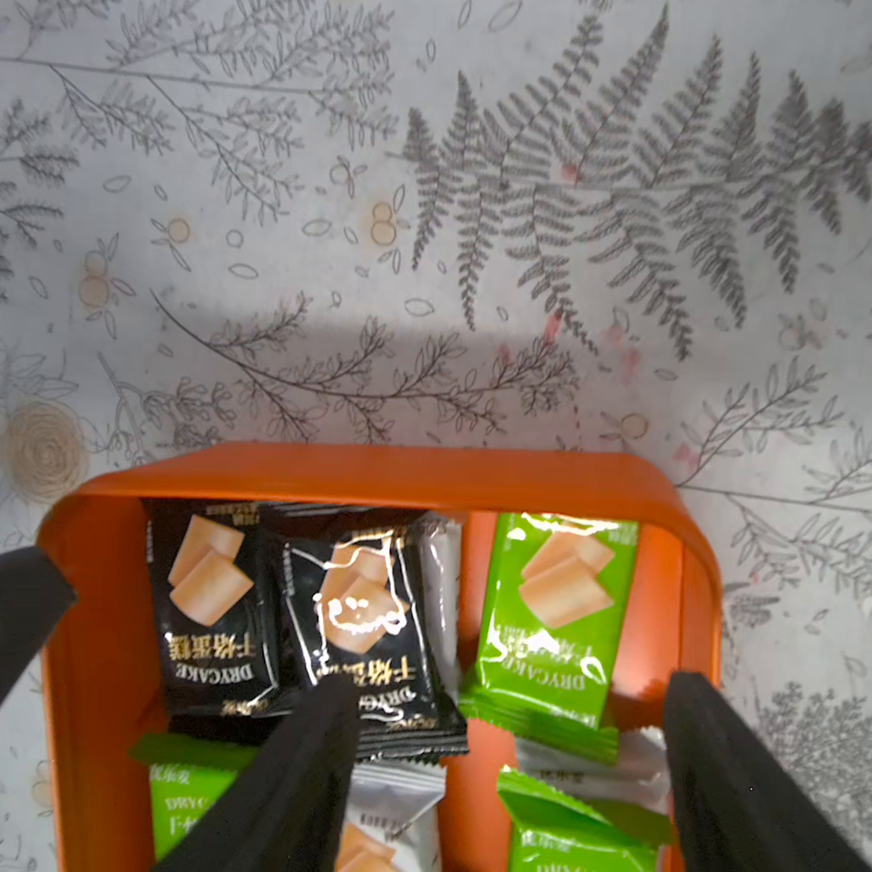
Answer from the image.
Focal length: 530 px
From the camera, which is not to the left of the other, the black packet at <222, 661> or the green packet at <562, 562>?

the green packet

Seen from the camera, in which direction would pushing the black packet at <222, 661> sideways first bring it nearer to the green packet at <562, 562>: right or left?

right

